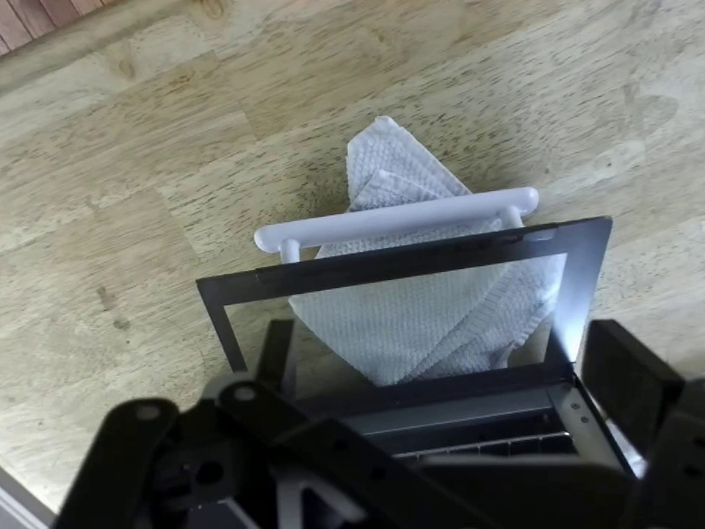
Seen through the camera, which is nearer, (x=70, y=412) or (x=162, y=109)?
(x=162, y=109)

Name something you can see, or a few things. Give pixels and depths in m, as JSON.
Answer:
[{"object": "white bar handle", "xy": [396, 221], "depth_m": 0.375}]

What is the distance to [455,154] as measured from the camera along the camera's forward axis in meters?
0.39

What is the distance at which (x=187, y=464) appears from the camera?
4.31 inches

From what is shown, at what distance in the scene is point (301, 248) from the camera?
1.246 ft

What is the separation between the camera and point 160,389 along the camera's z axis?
47.2 centimetres

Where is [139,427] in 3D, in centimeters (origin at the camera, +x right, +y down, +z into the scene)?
(-4.0, 3.1, 10.1)

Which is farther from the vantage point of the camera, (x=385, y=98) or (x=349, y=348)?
(x=349, y=348)

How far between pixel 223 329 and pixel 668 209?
0.35 m

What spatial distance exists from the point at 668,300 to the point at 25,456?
1.972 feet

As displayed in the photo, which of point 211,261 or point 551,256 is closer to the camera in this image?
point 551,256

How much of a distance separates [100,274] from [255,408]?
347mm

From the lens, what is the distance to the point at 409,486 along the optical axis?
8.0 cm

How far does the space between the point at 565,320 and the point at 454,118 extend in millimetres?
178

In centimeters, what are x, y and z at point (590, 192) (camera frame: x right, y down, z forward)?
(18.0, -5.4, 41.2)

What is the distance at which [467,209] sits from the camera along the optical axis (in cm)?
37.5

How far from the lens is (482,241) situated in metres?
0.35

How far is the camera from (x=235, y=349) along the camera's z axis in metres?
0.40
